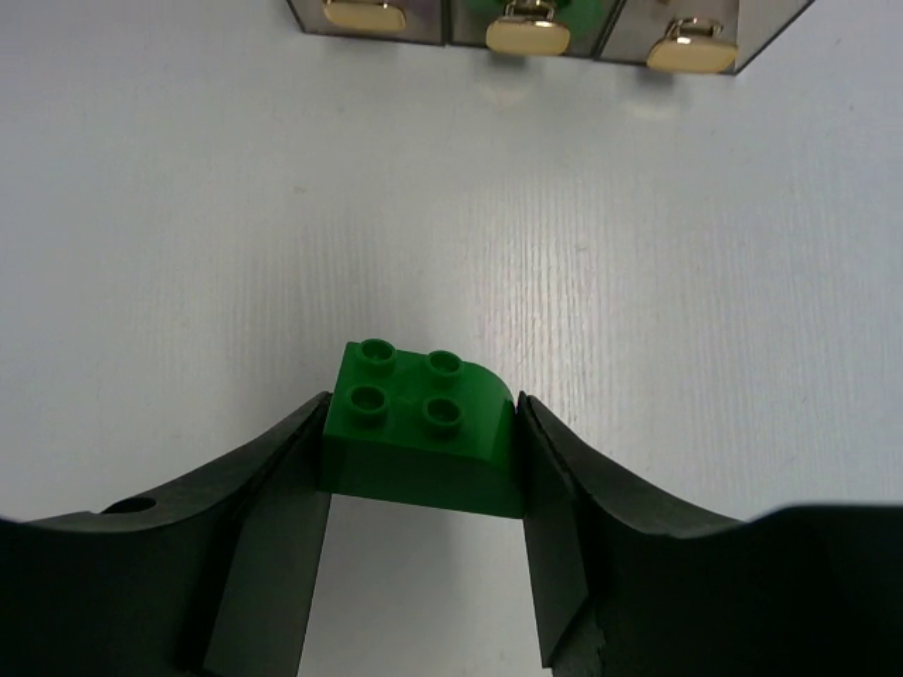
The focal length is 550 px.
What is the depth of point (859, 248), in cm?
29.2
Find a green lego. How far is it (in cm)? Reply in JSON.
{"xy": [425, 425], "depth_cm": 11.7}
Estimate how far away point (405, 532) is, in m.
0.287
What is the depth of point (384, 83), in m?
0.296
